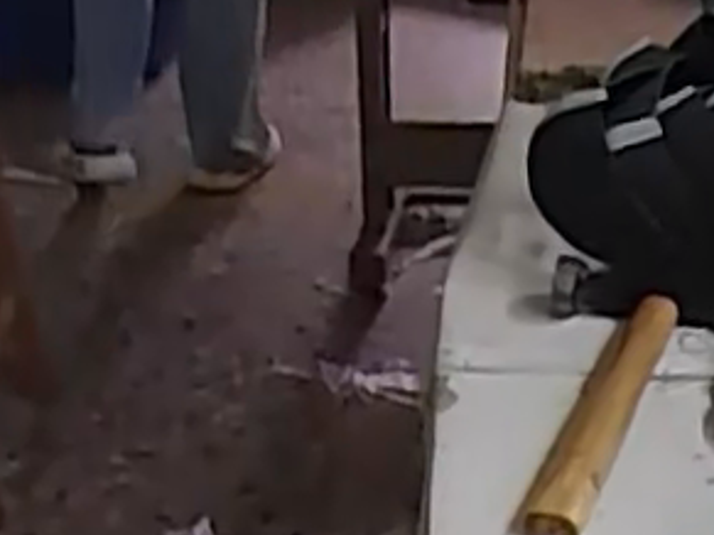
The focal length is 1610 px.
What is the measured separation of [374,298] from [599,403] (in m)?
1.685

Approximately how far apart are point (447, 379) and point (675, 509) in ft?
0.518

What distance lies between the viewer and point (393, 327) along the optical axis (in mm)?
2625

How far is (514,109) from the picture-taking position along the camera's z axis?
1195 mm

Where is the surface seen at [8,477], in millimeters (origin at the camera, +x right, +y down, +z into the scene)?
(-413, 254, 2029)

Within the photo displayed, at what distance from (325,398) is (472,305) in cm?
130.0

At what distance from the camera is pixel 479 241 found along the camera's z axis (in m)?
1.004

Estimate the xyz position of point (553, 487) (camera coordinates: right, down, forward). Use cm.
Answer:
(9.0, 10.1, 73.6)

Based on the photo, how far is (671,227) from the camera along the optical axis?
0.921 meters

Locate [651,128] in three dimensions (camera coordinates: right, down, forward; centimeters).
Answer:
(16.8, -8.0, 91.3)

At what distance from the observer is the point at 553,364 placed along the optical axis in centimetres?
88.5

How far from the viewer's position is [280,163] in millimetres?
2895

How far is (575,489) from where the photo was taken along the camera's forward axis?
733 millimetres

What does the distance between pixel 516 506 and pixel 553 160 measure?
263 mm

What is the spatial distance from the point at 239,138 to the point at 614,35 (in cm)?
145.7

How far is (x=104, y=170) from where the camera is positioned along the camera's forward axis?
2789 mm

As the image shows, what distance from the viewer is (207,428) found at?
222.1 cm
